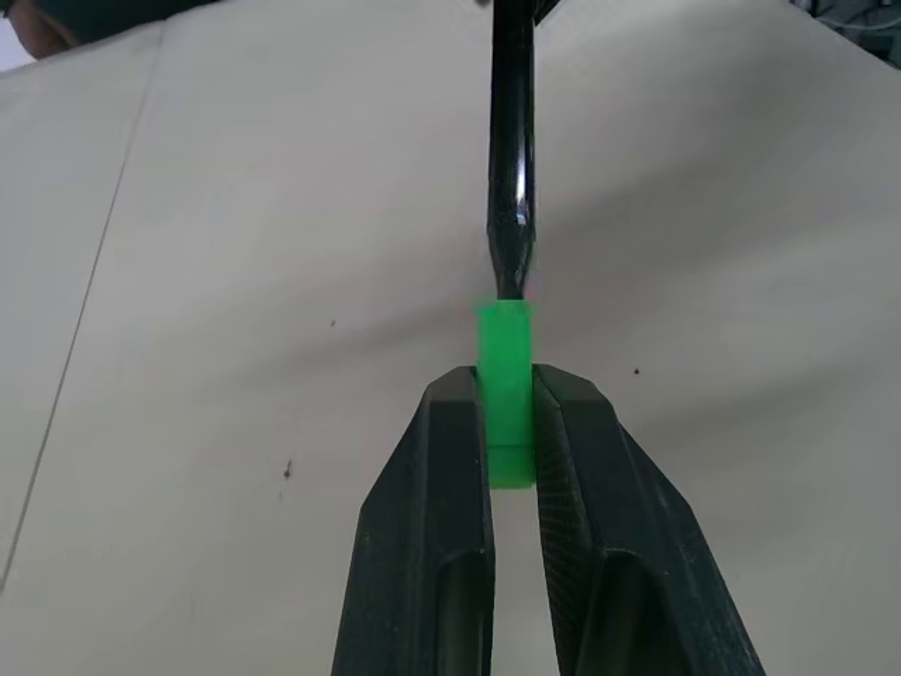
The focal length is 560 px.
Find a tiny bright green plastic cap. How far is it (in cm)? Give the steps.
Location: (507, 379)
Opposite edges: (502, 300), (506, 487)
Apparent size = sqrt((506 - 502)^2 + (487 - 300)^2) = 187 px
True size ≈ 3.3 cm
Depth = focal length * true size / apparent size = 560 * 3.3 / 187 = 9.9 cm
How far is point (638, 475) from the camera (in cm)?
6.7
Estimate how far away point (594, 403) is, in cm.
7.8
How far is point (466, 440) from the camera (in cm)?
7.1
